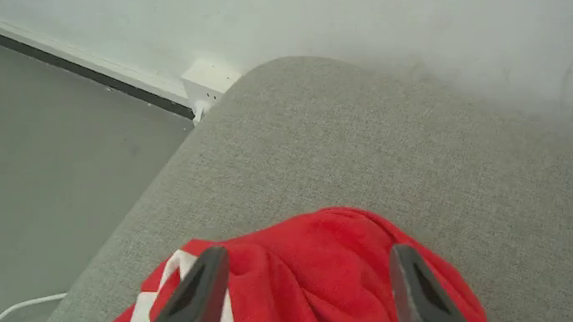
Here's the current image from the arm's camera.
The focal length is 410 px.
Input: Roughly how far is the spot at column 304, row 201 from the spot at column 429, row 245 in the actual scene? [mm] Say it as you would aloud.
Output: one hundred two millimetres
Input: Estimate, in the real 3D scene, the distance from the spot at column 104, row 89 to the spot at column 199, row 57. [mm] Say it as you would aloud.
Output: two hundred ninety-four millimetres
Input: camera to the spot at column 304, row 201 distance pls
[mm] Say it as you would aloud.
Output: three hundred twenty-nine millimetres
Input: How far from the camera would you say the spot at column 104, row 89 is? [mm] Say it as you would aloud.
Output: nine hundred twenty-five millimetres
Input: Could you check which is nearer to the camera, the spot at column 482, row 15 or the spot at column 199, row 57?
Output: the spot at column 482, row 15
